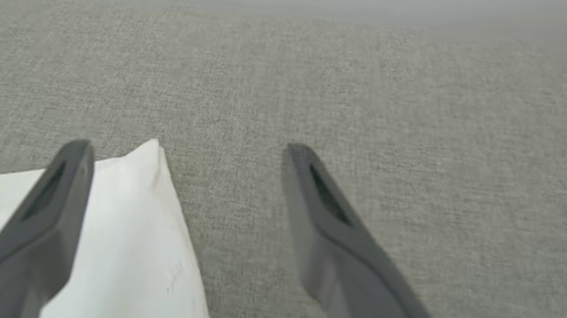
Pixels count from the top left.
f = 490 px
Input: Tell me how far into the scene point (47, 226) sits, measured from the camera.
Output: 3.1 in
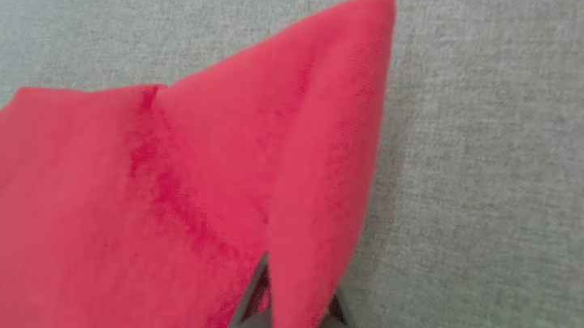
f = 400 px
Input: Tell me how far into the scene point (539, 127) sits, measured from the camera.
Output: 3.9 in
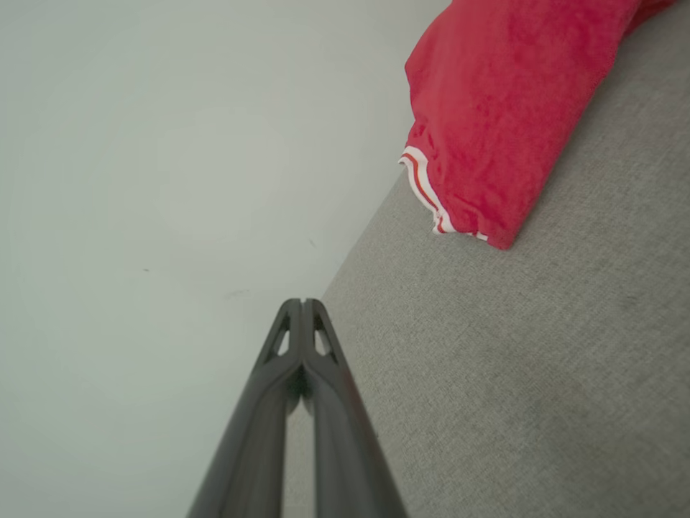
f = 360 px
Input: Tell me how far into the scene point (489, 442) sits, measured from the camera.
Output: 6.9 in
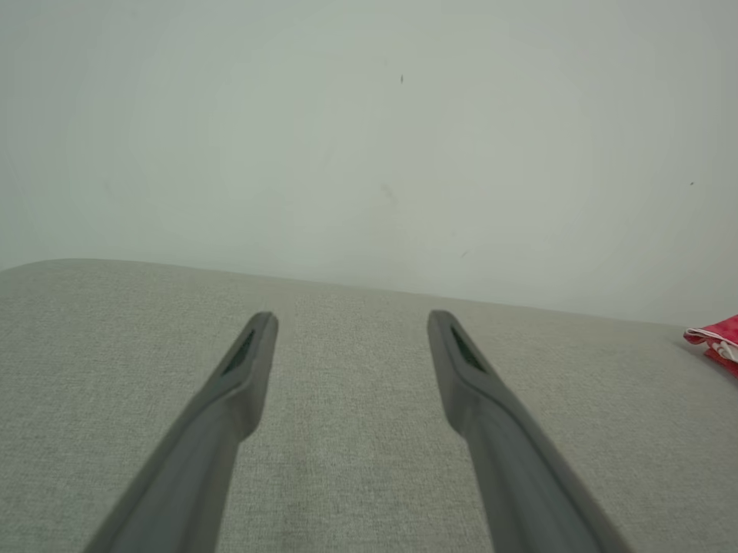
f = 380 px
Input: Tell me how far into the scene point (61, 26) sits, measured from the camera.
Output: 15.4 in
